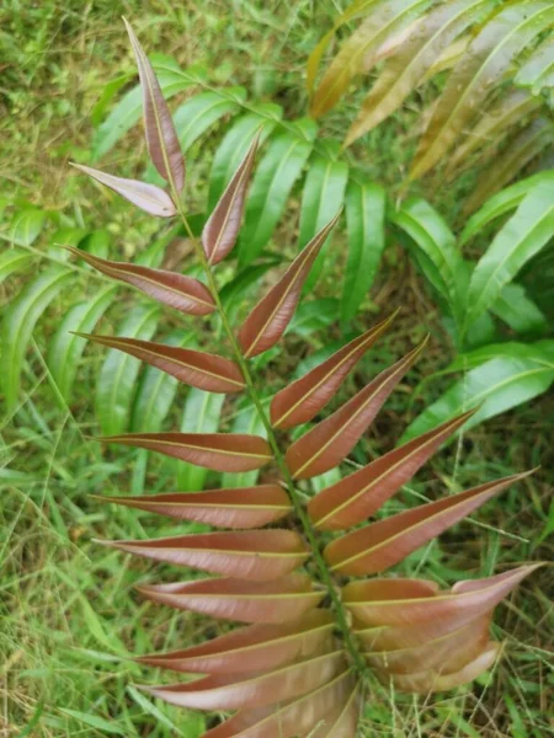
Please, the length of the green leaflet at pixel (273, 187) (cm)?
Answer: 9.6
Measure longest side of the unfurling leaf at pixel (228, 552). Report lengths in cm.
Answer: 10.9
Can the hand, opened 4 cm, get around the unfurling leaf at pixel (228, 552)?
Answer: yes
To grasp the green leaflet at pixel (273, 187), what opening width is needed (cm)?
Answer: 2.4
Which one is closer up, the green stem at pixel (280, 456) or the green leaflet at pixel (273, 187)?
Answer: green stem
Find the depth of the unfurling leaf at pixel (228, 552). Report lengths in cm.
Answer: 61.3
